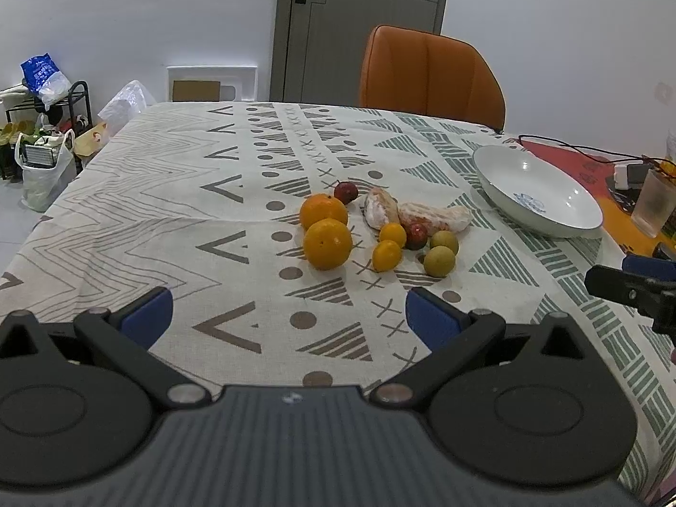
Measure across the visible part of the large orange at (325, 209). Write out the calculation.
Physical size ~ 4.0 cm
Edge pixels: (299, 213), (345, 207)
Apparent size = sqrt((345 - 299)**2 + (213 - 207)**2) = 46 px
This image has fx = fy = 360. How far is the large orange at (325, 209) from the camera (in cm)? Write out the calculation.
Depth = focal length * physical size / apparent size = 360 * 4.0 / 46 = 31.3 cm
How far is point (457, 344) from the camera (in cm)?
7.5
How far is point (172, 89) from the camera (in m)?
1.675
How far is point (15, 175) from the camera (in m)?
1.589
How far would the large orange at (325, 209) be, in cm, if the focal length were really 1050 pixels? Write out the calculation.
Depth = focal length * physical size / apparent size = 1050 * 4.0 / 46 = 91.3 cm
